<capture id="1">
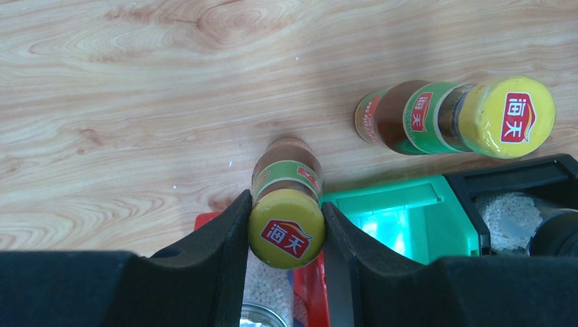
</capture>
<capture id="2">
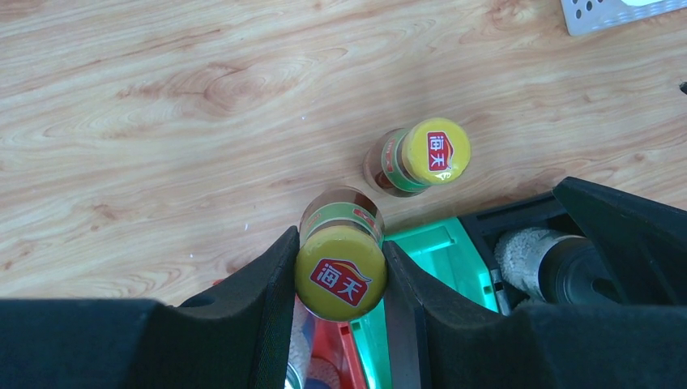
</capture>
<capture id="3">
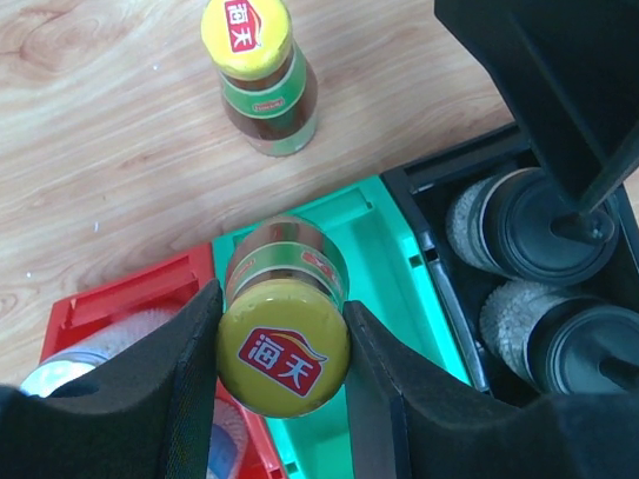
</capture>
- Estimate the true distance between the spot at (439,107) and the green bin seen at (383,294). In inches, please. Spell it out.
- six inches
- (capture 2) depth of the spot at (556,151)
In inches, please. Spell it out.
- fourteen inches
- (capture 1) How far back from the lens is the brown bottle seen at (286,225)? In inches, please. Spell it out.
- five inches
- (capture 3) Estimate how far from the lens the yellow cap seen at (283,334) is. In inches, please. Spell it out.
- five inches
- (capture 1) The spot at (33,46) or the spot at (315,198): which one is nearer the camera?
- the spot at (315,198)
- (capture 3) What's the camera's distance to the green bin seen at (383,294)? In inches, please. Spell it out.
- fifteen inches
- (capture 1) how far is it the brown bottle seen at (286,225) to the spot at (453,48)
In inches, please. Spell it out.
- eleven inches
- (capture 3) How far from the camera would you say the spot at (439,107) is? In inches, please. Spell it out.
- fifteen inches
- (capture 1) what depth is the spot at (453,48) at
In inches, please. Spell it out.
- eleven inches
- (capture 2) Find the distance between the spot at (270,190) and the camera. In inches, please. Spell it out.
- fourteen inches
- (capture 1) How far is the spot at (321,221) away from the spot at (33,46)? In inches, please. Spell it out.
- fourteen inches
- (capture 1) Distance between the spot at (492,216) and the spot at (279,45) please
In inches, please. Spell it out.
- ten inches
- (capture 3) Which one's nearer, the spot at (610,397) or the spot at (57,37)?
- the spot at (610,397)
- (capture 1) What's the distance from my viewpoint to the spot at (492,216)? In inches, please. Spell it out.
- eleven inches
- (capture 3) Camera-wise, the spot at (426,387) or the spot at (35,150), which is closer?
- the spot at (426,387)
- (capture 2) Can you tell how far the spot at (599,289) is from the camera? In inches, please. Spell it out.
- ten inches
